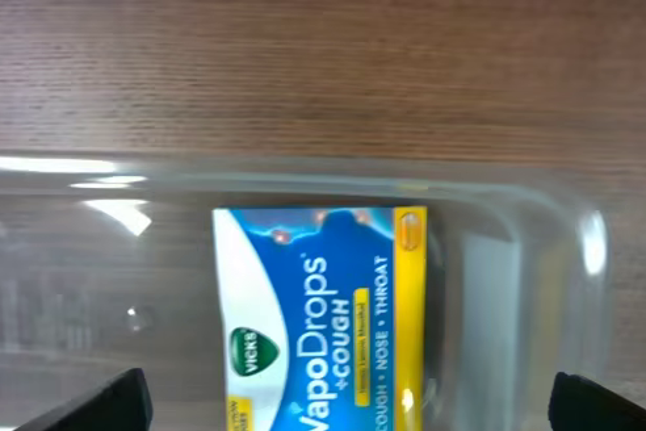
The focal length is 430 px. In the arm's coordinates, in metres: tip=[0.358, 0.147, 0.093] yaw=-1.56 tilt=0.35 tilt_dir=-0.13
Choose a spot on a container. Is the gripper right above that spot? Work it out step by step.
Container: at (80, 270)
Spot straight below the gripper: (352, 310)
Gap right in the image ~ -0.126 m
Gap up in the image ~ 0.009 m
Image right, in the arm's axes = (cos(yaw), sin(yaw)) = (cos(-1.56), sin(-1.56)) = (0.011, -1.000)
Image up, in the arm's axes = (-sin(yaw), cos(yaw)) = (1.000, 0.011)
Move = gap right * image right + gap up * image up = -0.126 * (0.011, -1.000) + 0.009 * (1.000, 0.011) = (0.008, 0.126) m
Target = tip + move = (0.358, 0.147) + (0.008, 0.126) = (0.366, 0.273) m
Distance to move = sqrt(0.008**2 + 0.126**2) = 0.126 m
Lined up (within 0.02 m)? 0.126 >= 0.02, so no
